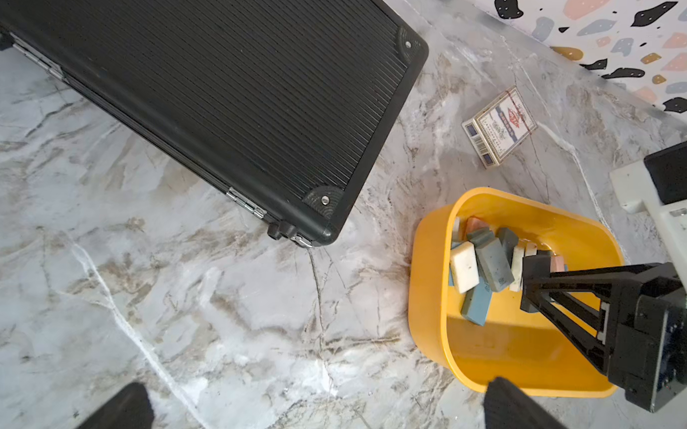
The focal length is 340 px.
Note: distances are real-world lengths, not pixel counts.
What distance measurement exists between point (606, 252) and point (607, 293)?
6.96 inches

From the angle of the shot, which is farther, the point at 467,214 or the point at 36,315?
the point at 467,214

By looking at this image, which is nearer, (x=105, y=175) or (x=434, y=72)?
(x=105, y=175)

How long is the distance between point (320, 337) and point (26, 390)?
209 millimetres

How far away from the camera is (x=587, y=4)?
44.9cm

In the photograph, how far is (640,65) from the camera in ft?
1.770

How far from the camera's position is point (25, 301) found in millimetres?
214

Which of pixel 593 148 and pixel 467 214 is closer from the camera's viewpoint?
pixel 467 214

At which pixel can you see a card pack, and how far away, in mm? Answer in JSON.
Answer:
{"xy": [499, 126], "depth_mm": 401}

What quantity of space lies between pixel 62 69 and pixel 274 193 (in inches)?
6.15

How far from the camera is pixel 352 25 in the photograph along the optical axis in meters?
0.277

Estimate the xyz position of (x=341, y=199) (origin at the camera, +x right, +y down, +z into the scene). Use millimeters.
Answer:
(-3, -10, 255)

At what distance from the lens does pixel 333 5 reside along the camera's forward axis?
0.271 metres

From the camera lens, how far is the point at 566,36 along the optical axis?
50.0 cm

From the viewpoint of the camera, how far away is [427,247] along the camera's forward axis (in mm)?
316

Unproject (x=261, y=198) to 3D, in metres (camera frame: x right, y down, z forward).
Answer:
(-0.059, -0.011, 0.233)

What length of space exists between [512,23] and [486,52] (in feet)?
0.320

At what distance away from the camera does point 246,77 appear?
0.770ft
